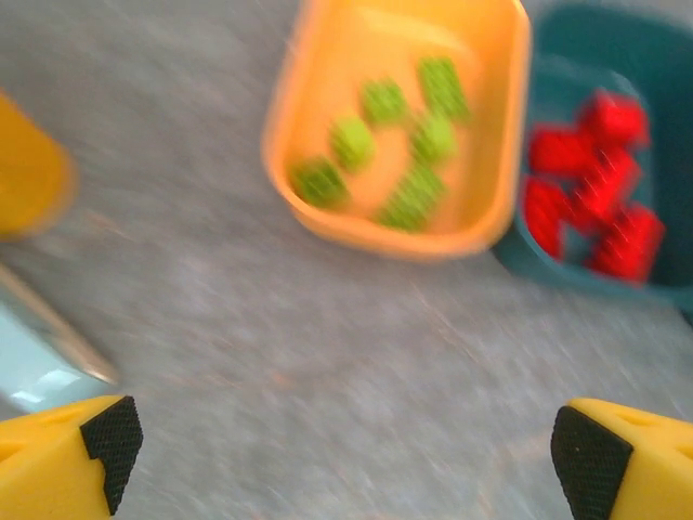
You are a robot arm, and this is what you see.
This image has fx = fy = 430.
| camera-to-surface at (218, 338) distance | 303 mm |
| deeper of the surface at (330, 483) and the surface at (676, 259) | the surface at (676, 259) |
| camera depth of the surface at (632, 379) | 327 mm |
